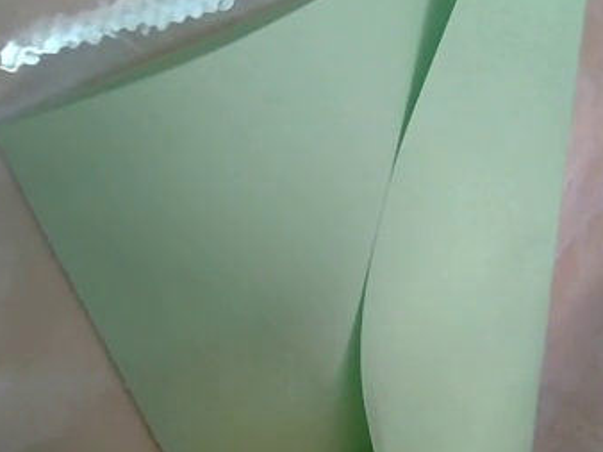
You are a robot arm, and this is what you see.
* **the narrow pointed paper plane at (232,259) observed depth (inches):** 2.9
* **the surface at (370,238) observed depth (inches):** 3.3
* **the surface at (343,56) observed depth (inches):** 3.0
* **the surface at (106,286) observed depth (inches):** 2.6
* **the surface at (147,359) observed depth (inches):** 2.8
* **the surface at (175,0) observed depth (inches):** 2.6
